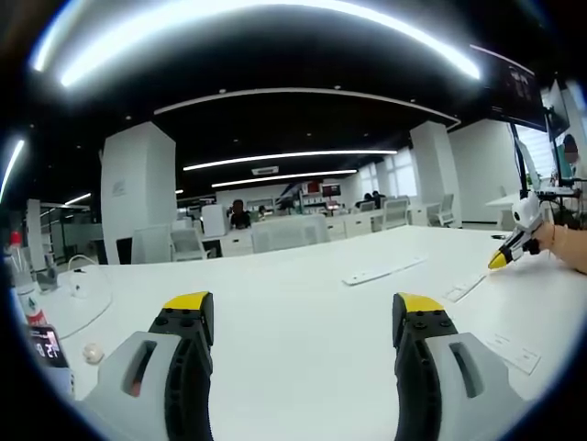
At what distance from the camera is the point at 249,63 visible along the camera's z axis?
71.94 inches

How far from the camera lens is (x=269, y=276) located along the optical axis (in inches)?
26.53

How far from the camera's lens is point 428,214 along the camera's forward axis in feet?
9.830

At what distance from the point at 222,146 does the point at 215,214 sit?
236.7 cm

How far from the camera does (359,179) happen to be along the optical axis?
5.160m

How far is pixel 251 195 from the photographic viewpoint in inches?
192.55

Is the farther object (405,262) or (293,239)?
(293,239)

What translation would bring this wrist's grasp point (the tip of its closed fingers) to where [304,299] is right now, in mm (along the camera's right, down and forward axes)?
(14, 143, 318)

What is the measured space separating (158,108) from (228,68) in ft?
4.609

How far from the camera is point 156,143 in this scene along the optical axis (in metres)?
2.343

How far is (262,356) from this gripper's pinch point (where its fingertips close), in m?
0.192

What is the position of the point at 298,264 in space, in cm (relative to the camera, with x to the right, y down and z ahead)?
(-0.3, 19.1, 80.7)

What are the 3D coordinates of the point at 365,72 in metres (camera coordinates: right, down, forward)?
(0.949, -2.103, 2.066)

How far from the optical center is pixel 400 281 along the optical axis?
0.437m

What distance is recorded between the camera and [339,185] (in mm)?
5101

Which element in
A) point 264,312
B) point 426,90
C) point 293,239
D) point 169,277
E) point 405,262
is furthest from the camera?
point 426,90

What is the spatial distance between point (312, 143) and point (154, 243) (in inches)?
154.73

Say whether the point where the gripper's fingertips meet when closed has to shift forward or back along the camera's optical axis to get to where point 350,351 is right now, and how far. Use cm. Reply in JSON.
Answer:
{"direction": "forward", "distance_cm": 9.7}

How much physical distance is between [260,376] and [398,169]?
18.797 feet

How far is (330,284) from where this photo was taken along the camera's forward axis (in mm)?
521

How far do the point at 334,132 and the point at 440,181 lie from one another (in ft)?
8.557

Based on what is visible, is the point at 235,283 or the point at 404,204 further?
the point at 404,204

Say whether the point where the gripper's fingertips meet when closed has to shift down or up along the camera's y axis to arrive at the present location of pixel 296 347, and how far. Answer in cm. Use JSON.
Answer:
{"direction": "down", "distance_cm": 14.6}

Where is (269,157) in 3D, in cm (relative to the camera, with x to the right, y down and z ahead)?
(-75.7, -154.1, 466.2)

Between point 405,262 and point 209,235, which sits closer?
point 405,262

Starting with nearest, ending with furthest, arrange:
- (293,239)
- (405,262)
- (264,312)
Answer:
(264,312) < (405,262) < (293,239)

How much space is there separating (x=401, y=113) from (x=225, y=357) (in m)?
4.393
